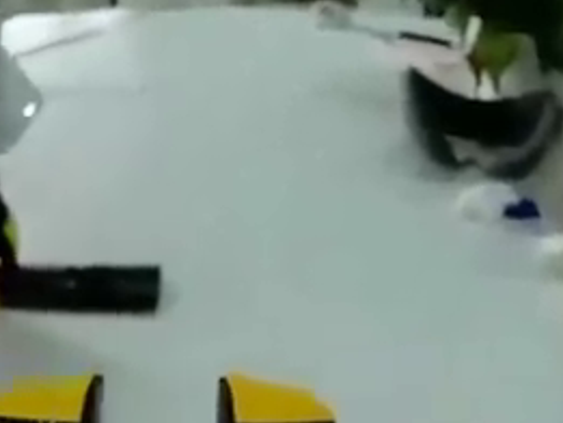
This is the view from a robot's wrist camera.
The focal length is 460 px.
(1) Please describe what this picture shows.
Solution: The picture is a blurry view of a pale surface, with yellow gripper tips at the bottom, a black cylindrical object on the left, and a dark curved object near some greenery at the upper right.
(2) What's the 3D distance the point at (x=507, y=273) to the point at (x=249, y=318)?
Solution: 20.2 centimetres
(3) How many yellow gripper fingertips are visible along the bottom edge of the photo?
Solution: There are two yellow gripper fingertips visible.
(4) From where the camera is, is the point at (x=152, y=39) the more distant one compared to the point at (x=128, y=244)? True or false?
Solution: True
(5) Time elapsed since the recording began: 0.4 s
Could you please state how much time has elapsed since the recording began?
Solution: The elapsed time since the recording began is 0.4 s.
